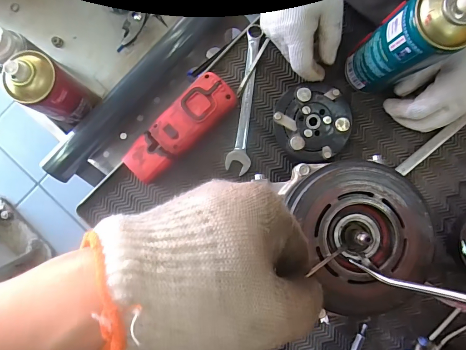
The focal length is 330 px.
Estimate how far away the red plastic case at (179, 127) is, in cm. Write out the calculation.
Edge pixels: (130, 170), (225, 83)
Real size across the view ≈ 16.7 cm
Size in the image = √((225 − 130)² + (170 − 83)²) = 129 px
Depth = focal length × real size / size in the image = 330 × 16.7 / 129 = 42.7 cm
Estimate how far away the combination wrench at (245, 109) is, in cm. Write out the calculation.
Edge pixels: (252, 25), (238, 175)
Real size across the view ≈ 20.1 cm
Size in the image = √((252 − 238)² + (175 − 25)²) = 151 px
Depth = focal length × real size / size in the image = 330 × 20.1 / 151 = 43.9 cm
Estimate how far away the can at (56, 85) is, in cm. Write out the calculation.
Edge pixels: (7, 59), (82, 119)
Real size across the view ≈ 12.4 cm
Size in the image = √((82 − 7)² + (119 − 59)²) = 96 px
Depth = focal length × real size / size in the image = 330 × 12.4 / 96 = 42.6 cm
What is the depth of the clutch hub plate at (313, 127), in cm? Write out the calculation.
Edge pixels: (312, 82), (312, 162)
Real size across the view ≈ 10.3 cm
Size in the image = 162 − 82 = 80 px
Depth = focal length × real size / size in the image = 330 × 10.3 / 80 = 42.5 cm
